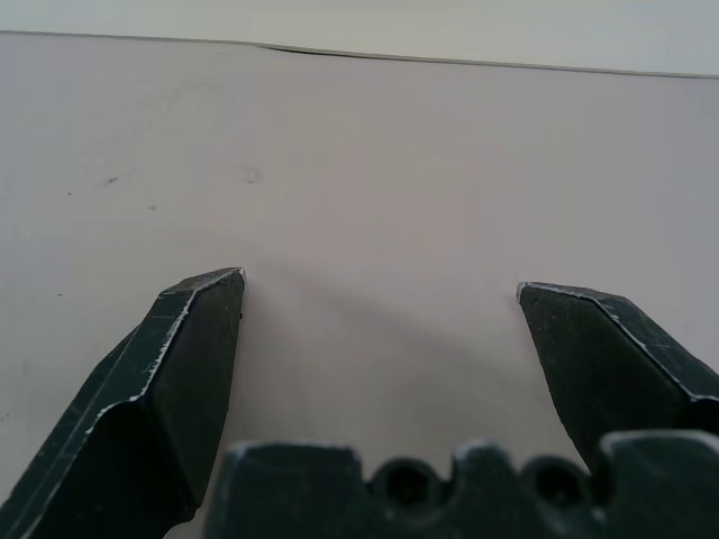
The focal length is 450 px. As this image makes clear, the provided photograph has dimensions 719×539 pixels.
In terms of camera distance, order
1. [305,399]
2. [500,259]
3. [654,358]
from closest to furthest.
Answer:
[654,358]
[305,399]
[500,259]

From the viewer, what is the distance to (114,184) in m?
0.122

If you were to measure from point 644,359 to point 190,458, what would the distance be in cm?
6.7

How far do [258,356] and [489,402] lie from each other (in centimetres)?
5.0

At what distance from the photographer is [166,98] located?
0.145 metres

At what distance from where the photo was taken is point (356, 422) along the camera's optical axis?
0.293 feet

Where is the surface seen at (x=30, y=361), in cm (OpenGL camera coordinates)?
(-6.6, -1.9, -9.0)

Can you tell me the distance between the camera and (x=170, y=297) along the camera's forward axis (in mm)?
72

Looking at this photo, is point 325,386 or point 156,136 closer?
point 325,386

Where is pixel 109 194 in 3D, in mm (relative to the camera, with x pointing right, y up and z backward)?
(-67, 21, -120)

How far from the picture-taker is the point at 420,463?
0.059 m

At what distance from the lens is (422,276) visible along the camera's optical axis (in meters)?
0.110

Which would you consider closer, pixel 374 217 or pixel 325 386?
pixel 325 386

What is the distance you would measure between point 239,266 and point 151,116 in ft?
0.222

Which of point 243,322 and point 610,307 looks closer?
point 610,307

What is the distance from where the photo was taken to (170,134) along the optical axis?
135mm

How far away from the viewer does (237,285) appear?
9.7 centimetres

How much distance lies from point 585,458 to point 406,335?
4.2 centimetres

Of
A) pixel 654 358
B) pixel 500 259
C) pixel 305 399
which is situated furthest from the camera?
pixel 500 259

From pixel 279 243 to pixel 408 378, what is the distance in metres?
0.047

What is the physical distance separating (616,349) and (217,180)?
0.105m

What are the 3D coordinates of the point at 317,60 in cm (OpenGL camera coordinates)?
(-1.4, 7.8, -16.4)

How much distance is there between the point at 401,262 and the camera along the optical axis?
0.369 ft
